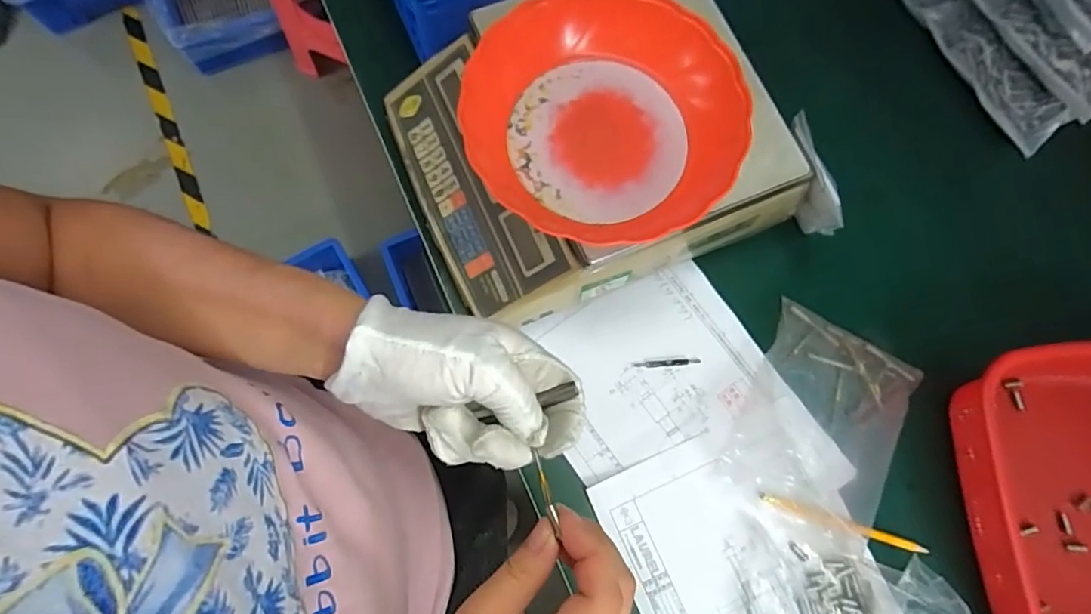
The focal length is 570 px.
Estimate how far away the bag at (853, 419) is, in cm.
54.0
